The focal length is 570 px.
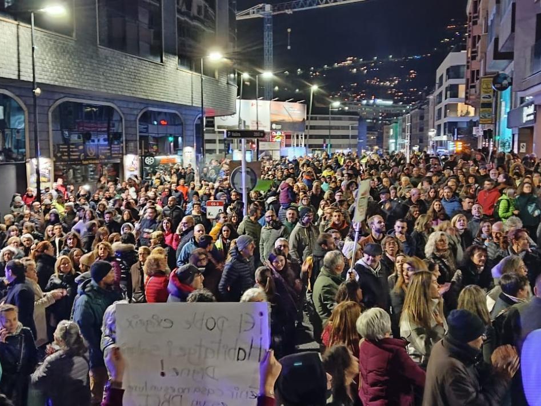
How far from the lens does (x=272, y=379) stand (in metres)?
3.06

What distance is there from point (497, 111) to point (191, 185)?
3674cm

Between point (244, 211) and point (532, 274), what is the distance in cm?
565

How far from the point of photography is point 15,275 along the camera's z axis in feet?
21.1

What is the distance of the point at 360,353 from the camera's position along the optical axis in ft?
14.5

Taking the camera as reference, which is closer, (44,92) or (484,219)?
(484,219)

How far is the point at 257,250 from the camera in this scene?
10443 mm

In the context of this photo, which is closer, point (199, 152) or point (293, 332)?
point (293, 332)

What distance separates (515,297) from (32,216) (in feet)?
32.8

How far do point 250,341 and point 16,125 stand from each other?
70.9 feet

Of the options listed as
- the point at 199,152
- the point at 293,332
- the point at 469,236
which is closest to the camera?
the point at 293,332

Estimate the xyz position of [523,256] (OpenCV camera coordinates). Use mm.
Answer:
(3312, 700, 7556)

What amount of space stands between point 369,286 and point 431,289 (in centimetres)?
124

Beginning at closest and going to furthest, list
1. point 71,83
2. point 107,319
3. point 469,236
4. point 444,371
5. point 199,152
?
point 444,371
point 107,319
point 469,236
point 71,83
point 199,152

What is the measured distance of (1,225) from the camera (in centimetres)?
1074

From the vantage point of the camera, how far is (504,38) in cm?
3037

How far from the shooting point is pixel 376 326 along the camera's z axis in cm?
431

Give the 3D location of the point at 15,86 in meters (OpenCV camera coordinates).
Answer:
(-9.78, -4.48, 21.57)

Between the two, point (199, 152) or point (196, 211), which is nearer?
point (196, 211)

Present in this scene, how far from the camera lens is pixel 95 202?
51.5ft

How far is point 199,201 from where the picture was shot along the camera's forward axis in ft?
41.0

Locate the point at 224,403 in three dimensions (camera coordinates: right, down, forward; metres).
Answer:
(-0.25, 1.06, 3.02)

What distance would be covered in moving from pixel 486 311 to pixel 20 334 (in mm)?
4237
